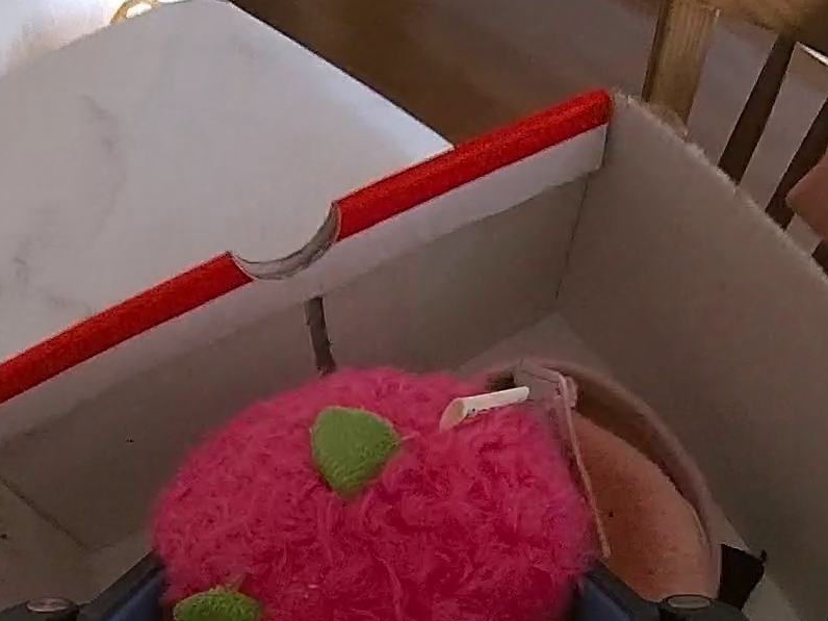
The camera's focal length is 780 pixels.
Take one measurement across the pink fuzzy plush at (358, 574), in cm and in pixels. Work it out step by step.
Actual span ~ 7.0 cm
Edge pixels: (168, 576), (579, 573)
Span in pixels = sqrt((579 - 168)**2 + (576 - 573)**2) = 411 px
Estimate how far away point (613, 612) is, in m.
0.109
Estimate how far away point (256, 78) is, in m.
0.383
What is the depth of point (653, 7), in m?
1.628
